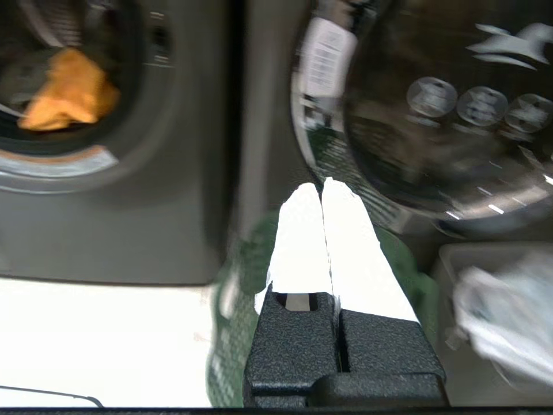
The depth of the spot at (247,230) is 754 mm.
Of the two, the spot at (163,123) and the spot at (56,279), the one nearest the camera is the spot at (163,123).
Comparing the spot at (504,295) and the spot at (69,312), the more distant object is the spot at (69,312).
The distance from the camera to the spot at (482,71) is 482 mm.
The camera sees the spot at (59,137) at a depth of 687 mm.
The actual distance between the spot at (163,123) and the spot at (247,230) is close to 265 mm.
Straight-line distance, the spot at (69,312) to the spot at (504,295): 861 mm.
